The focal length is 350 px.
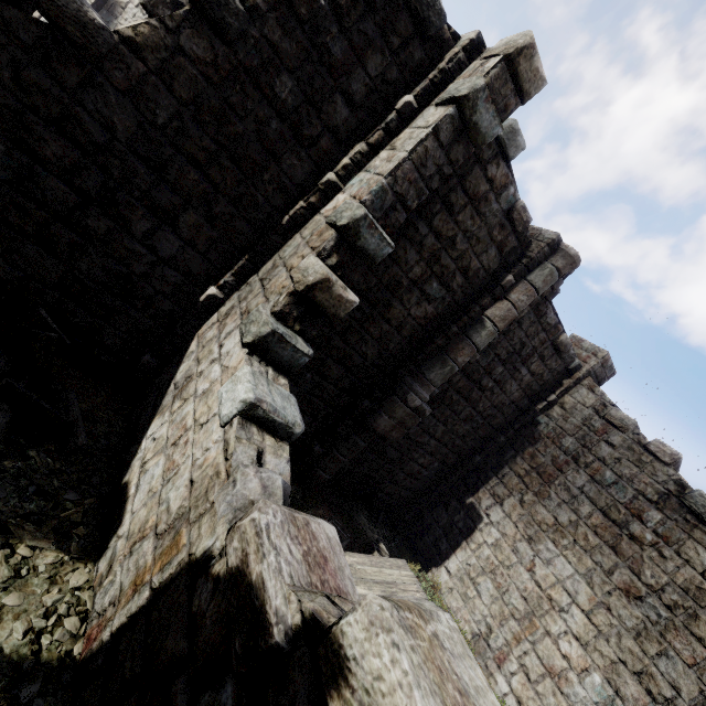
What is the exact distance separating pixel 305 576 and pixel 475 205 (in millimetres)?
7087

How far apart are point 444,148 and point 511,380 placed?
710cm

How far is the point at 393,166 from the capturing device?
500 centimetres

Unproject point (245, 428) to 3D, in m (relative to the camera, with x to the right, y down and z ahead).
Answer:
(-1.09, 0.76, 3.57)

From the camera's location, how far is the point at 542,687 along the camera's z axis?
7723 mm

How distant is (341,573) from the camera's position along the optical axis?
262 centimetres

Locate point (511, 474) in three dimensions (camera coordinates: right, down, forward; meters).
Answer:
(4.74, 3.65, 10.56)

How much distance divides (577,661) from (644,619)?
168cm

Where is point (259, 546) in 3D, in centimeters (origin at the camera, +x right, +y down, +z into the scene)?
(-62, 129, 236)

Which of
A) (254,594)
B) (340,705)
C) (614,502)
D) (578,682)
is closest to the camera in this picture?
(340,705)

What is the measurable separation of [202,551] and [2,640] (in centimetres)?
168

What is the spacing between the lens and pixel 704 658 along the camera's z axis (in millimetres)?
6684

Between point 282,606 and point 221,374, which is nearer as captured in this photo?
point 282,606

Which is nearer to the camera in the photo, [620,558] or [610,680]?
[610,680]

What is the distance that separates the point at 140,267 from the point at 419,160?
4.59 meters

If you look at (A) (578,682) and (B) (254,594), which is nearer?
(B) (254,594)

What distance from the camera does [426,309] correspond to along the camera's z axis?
26.1 ft

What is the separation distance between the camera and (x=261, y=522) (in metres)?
2.47

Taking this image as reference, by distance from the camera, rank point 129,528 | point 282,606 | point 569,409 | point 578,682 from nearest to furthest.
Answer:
point 282,606 < point 129,528 < point 578,682 < point 569,409

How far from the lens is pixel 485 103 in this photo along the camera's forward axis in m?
4.98

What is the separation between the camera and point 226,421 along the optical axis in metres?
3.61

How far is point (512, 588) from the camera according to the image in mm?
9016

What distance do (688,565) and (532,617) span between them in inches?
138
